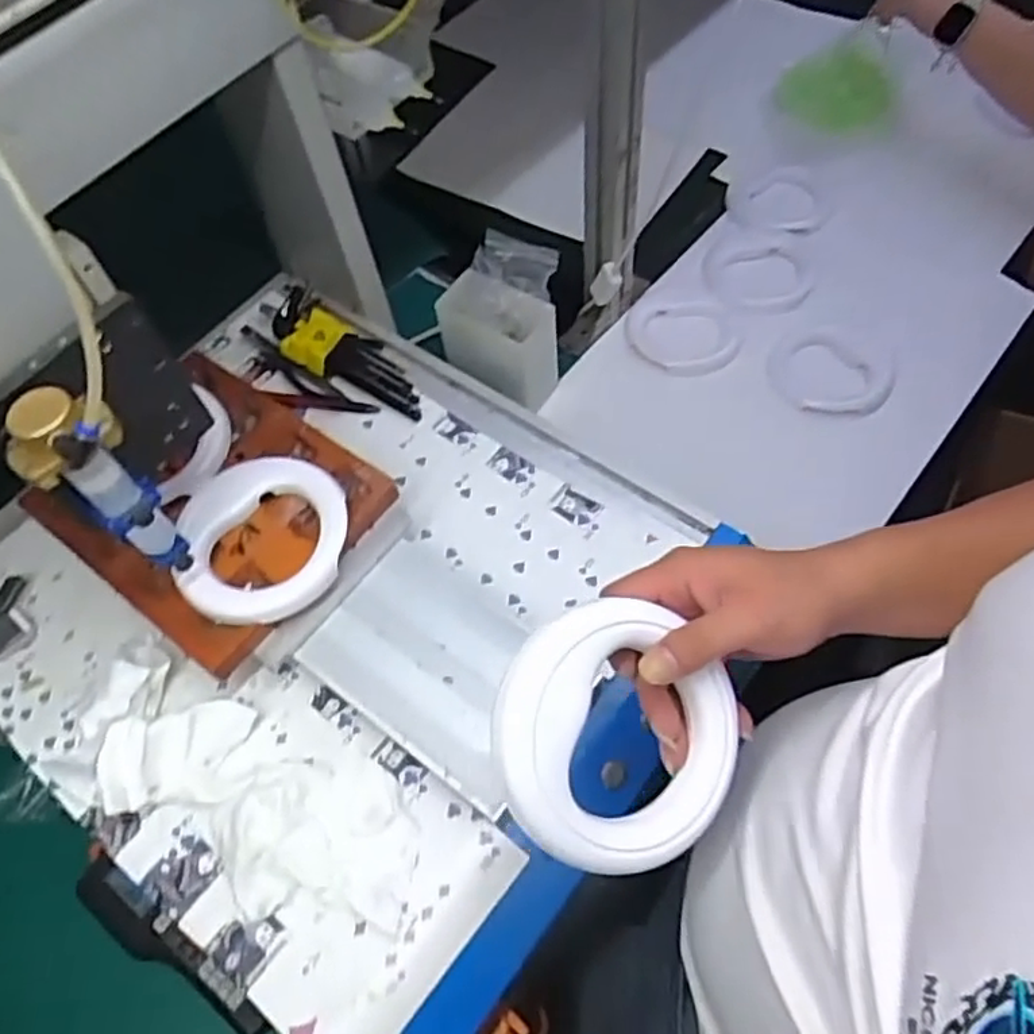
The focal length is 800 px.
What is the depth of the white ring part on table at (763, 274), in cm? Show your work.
Edges: (702, 276), (811, 276)
Physical span ≈ 13.3 cm
Span in the image = 811 - 702 = 109 px
Distance from the camera = focal length × physical span / span in the image = 800 × 13.3 / 109 = 97.6 cm
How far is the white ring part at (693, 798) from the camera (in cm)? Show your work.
Edges: (614, 596), (614, 875)
Physical span ≈ 14.1 cm
Span in the image = 875 - 596 = 279 px
Distance from the camera = focal length × physical span / span in the image = 800 × 14.1 / 279 = 40.4 cm
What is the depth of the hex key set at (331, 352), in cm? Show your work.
Edges: (262, 308), (419, 419)
Physical span ≈ 17.8 cm
Span in the image = √((419 - 262)² + (419 - 308)²) = 192 px
Distance from the camera = focal length × physical span / span in the image = 800 × 17.8 / 192 = 74.2 cm
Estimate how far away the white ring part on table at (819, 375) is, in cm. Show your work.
Edges: (767, 371), (895, 371)
Physical span ≈ 14.3 cm
Span in the image = 895 - 767 = 128 px
Distance from the camera = focal length × physical span / span in the image = 800 × 14.3 / 128 = 89.4 cm
